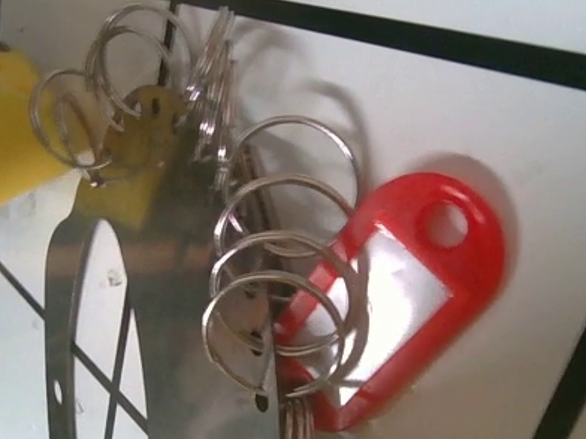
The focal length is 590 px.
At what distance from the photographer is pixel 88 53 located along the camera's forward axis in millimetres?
151

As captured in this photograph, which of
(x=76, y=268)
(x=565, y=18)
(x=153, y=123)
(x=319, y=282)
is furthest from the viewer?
(x=76, y=268)

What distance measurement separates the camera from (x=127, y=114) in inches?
5.32

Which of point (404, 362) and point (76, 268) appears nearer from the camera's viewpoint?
point (404, 362)

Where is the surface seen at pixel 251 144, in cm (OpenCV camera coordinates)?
(-0.8, -1.4, 11.2)

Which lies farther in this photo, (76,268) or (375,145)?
(76,268)

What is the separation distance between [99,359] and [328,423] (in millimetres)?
84

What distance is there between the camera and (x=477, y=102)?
0.268 ft

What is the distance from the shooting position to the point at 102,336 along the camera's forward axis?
15.7cm

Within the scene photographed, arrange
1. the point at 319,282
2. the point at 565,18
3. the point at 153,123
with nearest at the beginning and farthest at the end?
the point at 565,18 → the point at 319,282 → the point at 153,123

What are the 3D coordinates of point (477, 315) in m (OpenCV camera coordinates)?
(0.026, 0.013, 0.082)

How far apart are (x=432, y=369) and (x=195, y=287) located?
0.054 m

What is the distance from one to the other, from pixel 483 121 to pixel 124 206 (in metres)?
0.090

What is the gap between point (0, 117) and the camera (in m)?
0.140

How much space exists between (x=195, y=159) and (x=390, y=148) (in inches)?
1.73

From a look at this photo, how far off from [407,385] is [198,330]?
48mm

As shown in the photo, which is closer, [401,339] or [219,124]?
[401,339]

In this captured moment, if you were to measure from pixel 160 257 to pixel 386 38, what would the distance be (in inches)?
2.70

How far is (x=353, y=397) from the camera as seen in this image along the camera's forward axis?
0.313 ft

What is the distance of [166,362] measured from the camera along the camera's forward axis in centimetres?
13.1

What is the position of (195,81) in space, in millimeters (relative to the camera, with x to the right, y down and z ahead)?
(-20, -27, 120)

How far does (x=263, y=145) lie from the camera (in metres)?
0.110

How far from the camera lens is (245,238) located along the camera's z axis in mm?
103
